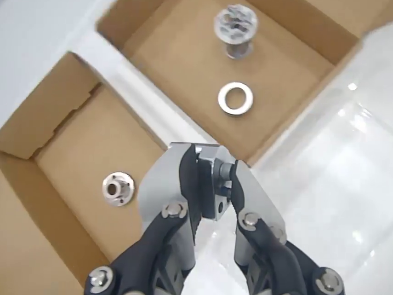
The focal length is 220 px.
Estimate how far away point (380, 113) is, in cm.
30.3
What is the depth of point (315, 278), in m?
0.073
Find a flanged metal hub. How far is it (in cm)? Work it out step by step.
Pixel: (120, 188)
Endpoints: (118, 171), (118, 206)
Apparent size = 206 − 171 = 35 px
True size ≈ 5.7 cm
Depth = focal length × true size / apparent size = 220 × 5.7 / 35 = 35.8 cm
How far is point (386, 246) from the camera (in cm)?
29.2
